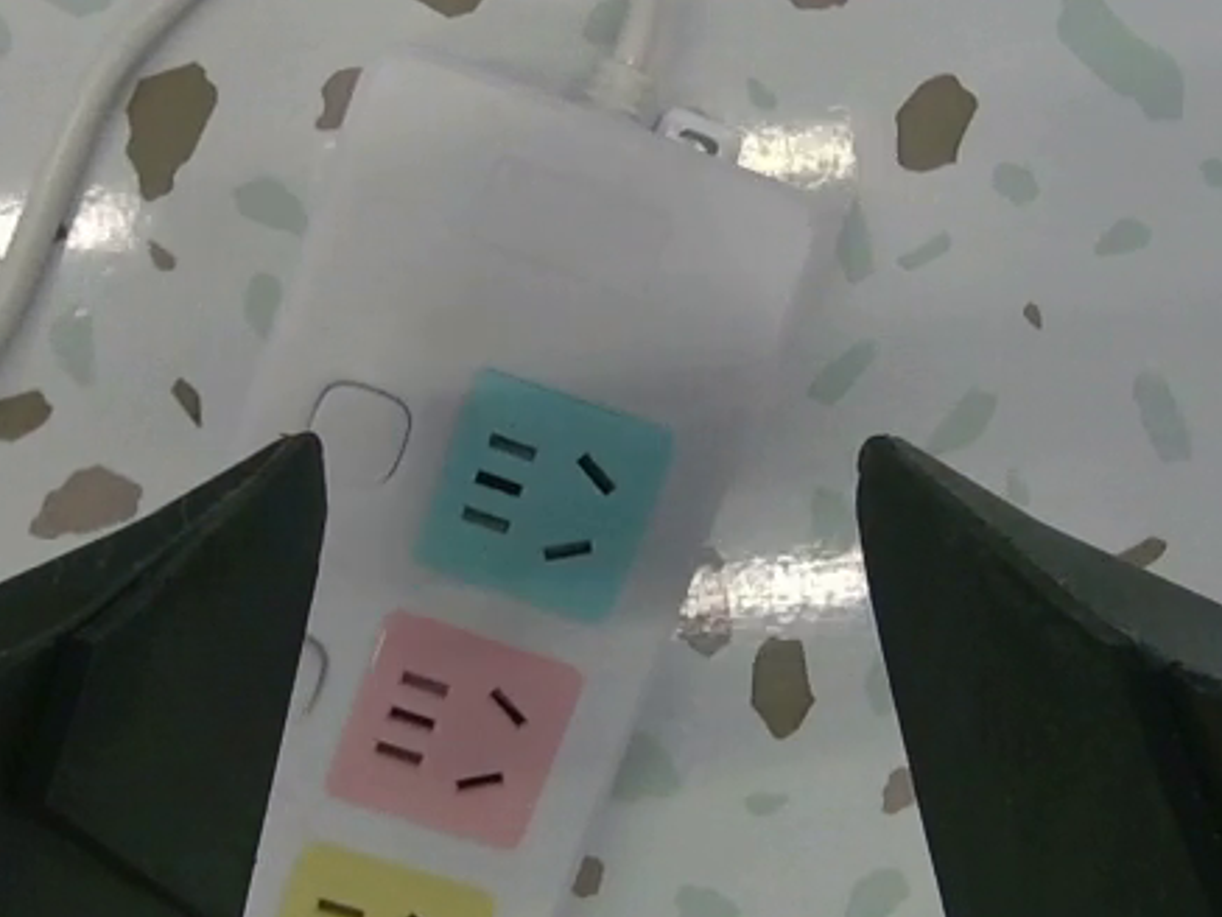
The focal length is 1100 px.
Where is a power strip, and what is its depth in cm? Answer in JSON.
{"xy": [529, 342], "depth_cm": 17.4}
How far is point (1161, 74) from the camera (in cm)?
20.9
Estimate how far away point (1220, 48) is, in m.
0.21
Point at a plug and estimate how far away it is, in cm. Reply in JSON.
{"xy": [459, 714], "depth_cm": 17.9}
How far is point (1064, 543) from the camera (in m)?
0.10
